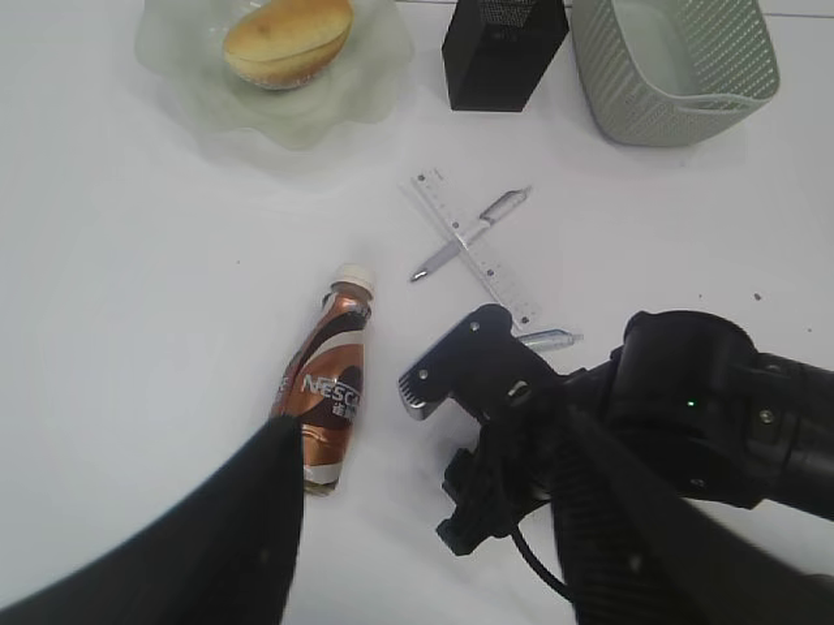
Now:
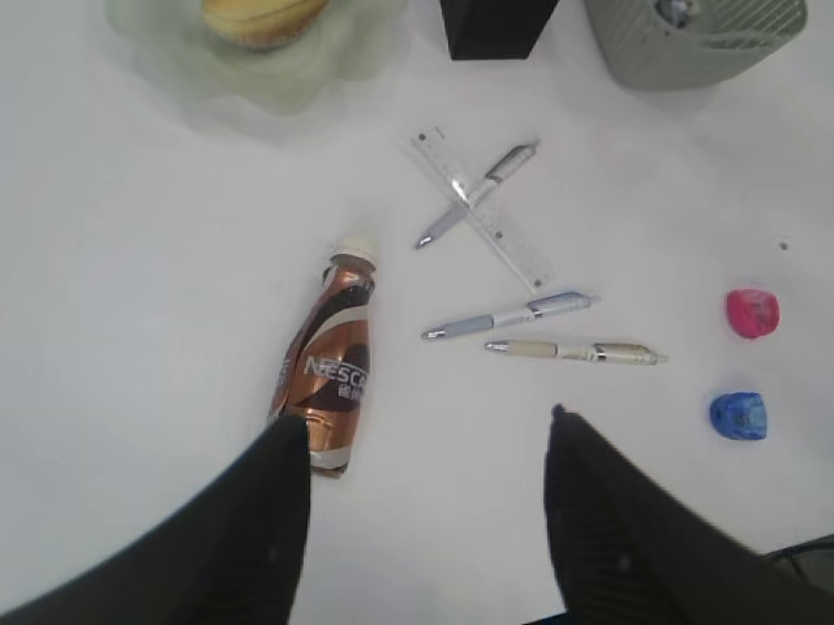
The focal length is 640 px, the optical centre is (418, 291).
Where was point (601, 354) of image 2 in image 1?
hidden
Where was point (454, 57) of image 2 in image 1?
[454, 108]
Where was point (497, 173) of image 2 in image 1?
[490, 215]
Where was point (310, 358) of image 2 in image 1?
[308, 376]
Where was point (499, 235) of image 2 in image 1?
[490, 272]
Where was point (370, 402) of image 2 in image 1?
[361, 425]
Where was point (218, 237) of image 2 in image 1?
[224, 261]
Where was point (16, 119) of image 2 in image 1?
[41, 142]
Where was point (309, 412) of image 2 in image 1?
[304, 427]
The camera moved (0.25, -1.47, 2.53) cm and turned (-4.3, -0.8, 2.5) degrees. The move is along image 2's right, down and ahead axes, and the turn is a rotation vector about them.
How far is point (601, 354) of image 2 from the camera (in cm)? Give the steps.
In image 1: hidden, so can't triangulate
Depth by eye ≈ 50.0 cm
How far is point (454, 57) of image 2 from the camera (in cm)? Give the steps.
In image 1: (454, 108)
Lens distortion: small
Without the rotation = (454, 108) rotated by (4.3, 0.8, -2.5) degrees = (455, 53)
Disparity in y = 53 - 57 = -4 px, too small to triangulate
Depth by eye ≈ 56.0 cm
